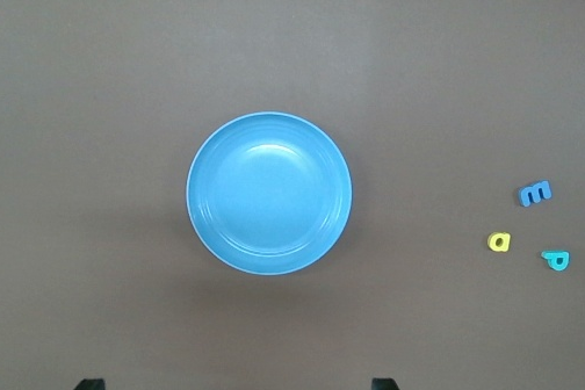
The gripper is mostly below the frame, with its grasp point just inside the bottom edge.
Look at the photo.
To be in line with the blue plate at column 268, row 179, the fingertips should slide 1.0 centimeters right.
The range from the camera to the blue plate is 54.9 centimeters.
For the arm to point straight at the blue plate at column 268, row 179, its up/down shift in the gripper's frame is 7.6 centimeters up.
